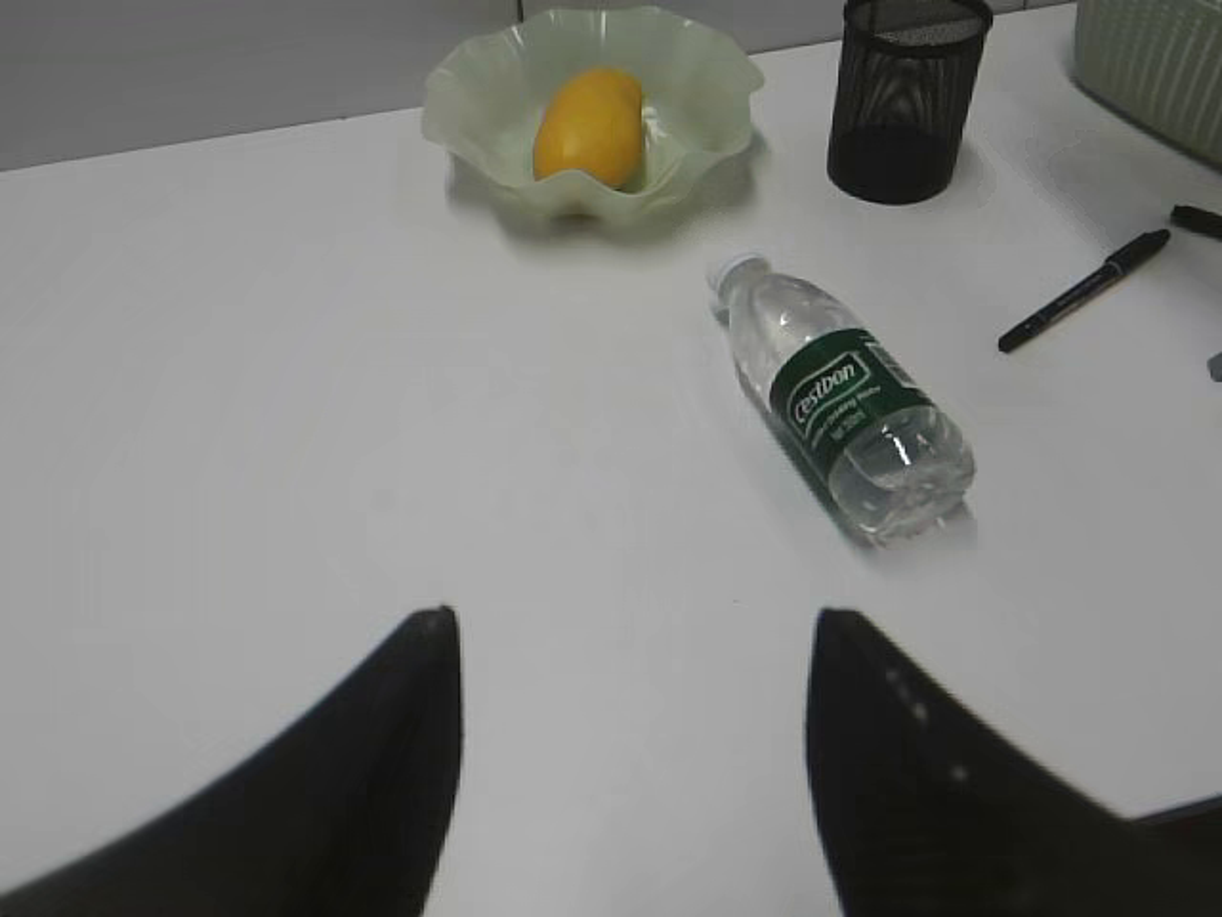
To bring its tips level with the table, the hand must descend 241 millimeters.
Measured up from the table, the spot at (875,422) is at 51 millimeters.
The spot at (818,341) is 52 millimeters above the table.
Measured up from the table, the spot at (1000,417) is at 0 millimeters.
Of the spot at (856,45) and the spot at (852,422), the spot at (856,45) is higher.
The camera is 352 millimeters above the table.
